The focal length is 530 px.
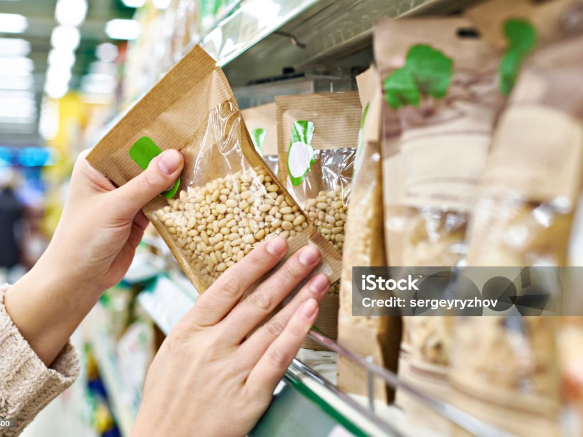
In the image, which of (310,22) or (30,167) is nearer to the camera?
(310,22)

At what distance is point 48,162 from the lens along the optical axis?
17.0 m

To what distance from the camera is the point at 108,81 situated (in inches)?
362

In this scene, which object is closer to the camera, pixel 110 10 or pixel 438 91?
pixel 438 91

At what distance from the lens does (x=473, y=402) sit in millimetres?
413

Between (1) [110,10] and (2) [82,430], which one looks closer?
(2) [82,430]

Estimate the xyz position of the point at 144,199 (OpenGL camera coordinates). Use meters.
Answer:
(-0.23, 0.03, -0.82)

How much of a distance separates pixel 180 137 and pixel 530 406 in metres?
0.60

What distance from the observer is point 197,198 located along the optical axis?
2.57 feet

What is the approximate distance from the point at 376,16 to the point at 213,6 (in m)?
0.45

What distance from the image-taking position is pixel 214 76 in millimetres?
788

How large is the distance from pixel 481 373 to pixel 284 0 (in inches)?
19.9

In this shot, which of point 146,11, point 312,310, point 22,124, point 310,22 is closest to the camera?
point 312,310

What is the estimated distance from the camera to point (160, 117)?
0.80 metres

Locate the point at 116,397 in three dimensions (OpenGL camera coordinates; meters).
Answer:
(-0.67, -0.69, -2.01)

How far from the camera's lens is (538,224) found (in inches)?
15.7

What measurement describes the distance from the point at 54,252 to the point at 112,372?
1.37 meters

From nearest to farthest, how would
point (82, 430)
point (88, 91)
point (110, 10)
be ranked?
1. point (82, 430)
2. point (110, 10)
3. point (88, 91)

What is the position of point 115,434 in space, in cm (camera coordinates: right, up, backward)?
(-80, -98, -238)

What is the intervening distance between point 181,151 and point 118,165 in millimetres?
120

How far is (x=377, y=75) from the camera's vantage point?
54 centimetres

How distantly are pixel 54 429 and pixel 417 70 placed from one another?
366 cm

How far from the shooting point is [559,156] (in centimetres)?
39
